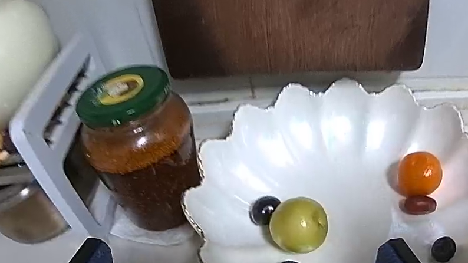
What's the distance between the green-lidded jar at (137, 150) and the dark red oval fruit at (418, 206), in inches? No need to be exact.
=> 10 in or so.
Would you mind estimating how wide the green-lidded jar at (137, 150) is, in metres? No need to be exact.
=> 0.09 m
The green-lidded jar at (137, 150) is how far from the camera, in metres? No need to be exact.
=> It's about 0.28 m away.
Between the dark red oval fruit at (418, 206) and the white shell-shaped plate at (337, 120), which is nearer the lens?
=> The dark red oval fruit is nearer the lens.
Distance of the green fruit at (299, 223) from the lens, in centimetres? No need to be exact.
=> Roughly 28 cm from the viewpoint.
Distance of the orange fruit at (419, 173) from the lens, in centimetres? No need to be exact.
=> Maybe 31 cm.
